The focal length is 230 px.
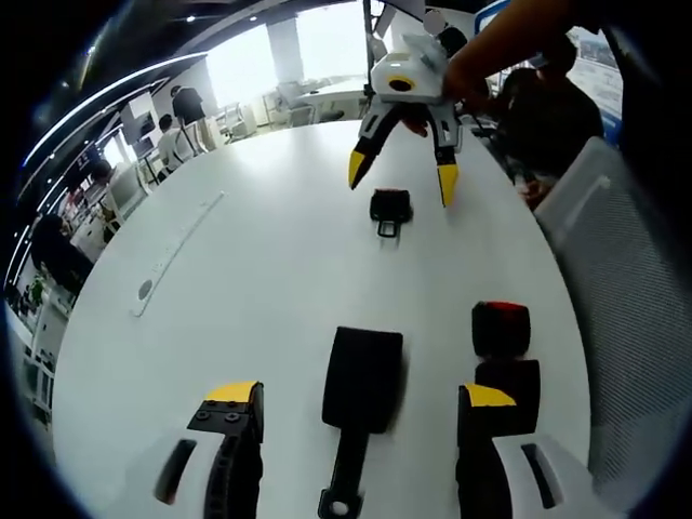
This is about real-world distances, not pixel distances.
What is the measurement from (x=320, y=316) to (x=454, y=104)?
0.272 m

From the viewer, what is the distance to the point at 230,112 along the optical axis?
2.607 meters

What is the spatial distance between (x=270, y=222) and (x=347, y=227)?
4.25 inches

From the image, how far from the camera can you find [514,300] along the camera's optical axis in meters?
0.190

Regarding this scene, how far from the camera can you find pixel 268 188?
0.349 meters

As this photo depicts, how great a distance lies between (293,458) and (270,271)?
18.3 cm

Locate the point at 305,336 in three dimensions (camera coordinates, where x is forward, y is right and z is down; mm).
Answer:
(187, -44, 52)

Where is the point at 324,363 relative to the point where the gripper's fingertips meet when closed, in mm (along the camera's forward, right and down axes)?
(56, -29, 11)

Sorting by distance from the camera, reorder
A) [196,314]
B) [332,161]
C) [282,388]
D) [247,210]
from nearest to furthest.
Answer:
[282,388] < [196,314] < [247,210] < [332,161]

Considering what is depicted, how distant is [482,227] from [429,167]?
16.6 cm

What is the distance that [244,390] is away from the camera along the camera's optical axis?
84 mm

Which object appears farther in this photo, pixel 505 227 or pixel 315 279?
pixel 505 227

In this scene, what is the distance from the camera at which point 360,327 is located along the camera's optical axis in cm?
18.9

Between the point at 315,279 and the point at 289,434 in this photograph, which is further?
the point at 315,279

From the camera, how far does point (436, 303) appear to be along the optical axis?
0.198m

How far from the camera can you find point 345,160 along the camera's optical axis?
387 mm

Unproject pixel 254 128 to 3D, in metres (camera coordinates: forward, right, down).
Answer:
(2.909, -1.674, -2.417)

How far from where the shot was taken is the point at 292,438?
0.135 meters

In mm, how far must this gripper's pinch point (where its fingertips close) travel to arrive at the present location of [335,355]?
36

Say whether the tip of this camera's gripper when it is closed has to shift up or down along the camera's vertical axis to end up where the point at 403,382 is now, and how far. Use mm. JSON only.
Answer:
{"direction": "down", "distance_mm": 22}

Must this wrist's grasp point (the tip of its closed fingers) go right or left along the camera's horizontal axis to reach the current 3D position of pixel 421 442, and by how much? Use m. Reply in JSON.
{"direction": "right", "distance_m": 0.042}

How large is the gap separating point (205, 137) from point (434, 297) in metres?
3.295

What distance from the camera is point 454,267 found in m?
0.220

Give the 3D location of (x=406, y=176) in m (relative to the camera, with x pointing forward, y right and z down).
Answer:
(0.336, 0.078, -0.158)

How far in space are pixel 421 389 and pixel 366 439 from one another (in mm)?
56

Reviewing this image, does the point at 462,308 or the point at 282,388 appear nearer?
the point at 282,388

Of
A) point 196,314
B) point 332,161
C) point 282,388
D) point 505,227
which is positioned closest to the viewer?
point 282,388
